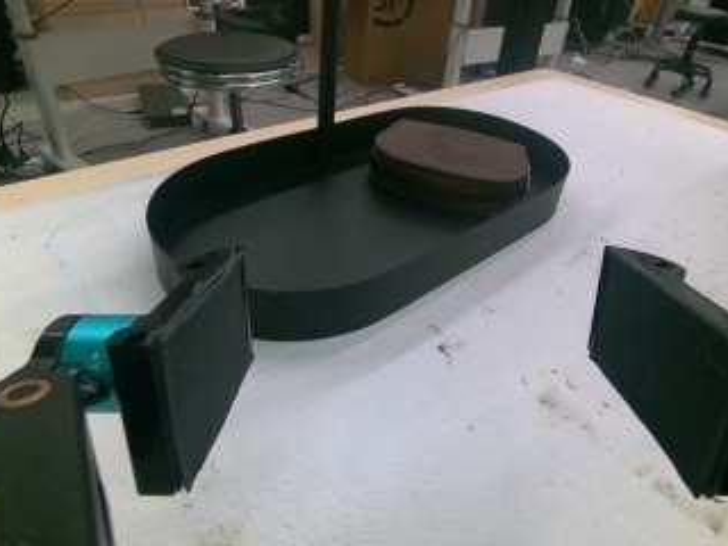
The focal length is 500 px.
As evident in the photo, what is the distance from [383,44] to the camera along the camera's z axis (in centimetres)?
248.7

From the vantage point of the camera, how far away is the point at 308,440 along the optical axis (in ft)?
0.626

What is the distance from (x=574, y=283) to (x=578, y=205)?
0.101 metres

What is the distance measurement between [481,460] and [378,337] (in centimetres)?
7.4

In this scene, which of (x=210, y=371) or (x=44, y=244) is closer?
(x=210, y=371)

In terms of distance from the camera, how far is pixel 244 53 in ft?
3.498

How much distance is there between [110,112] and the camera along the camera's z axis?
6.815ft

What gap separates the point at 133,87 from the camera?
2.235 meters

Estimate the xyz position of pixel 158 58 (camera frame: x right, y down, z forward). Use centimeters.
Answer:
(-42.9, -44.9, 103.8)

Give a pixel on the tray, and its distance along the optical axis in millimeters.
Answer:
[271,308], 219 millimeters

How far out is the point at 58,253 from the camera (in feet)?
0.901

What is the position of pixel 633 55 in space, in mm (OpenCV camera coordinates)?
(1920, -1548, 3438)

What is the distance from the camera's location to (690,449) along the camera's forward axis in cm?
7.5

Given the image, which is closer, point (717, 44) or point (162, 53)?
point (162, 53)

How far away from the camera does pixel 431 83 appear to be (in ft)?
8.684

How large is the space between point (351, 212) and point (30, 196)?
206 millimetres

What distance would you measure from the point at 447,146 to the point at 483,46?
7.002 feet

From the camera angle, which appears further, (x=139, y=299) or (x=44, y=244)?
(x=44, y=244)
